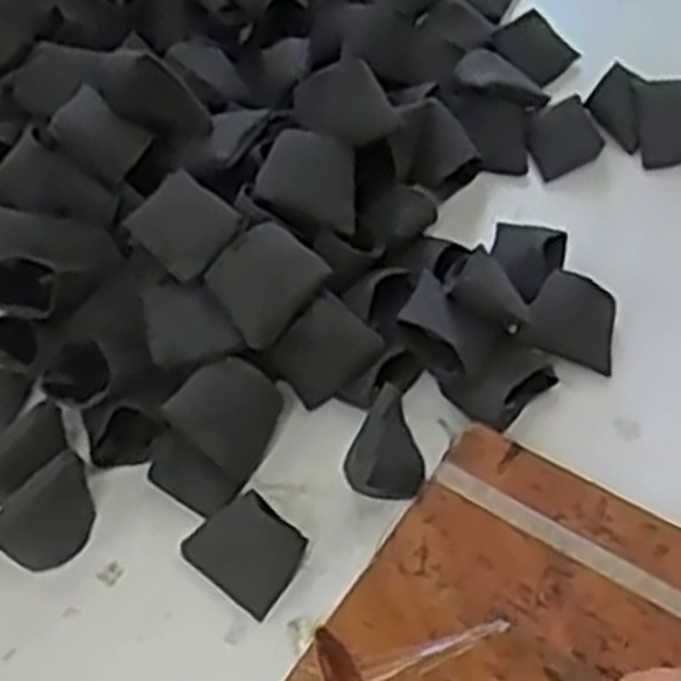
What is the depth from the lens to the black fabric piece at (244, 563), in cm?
41.5
